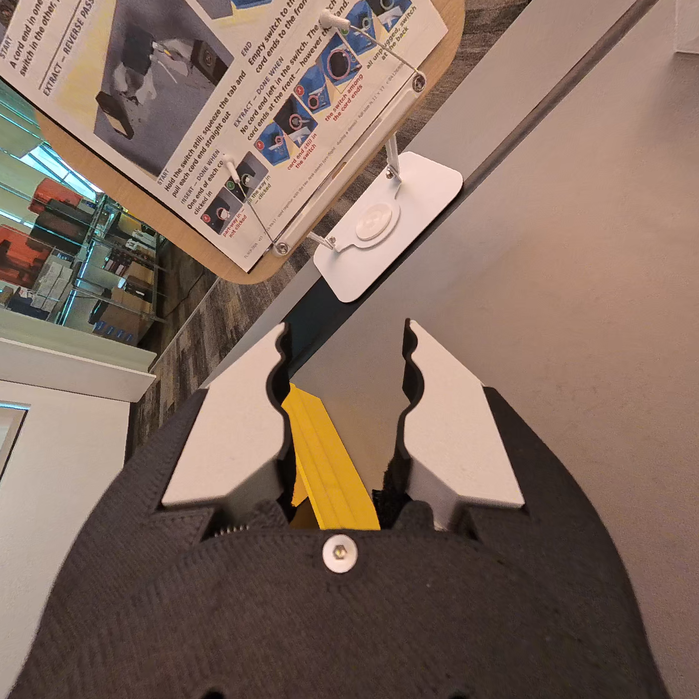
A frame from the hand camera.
The white stand at (386, 230) — depth, in cm? Round it. -> 42 centimetres.
Give the depth of the grey table at (567, 302) relative to the camera. Report lengths in cm. Round it. -> 25 centimetres.
Could you estimate how much farther the point at (666, 264) is from the camera than the point at (278, 410), in cm? Round it. -> 13 centimetres.
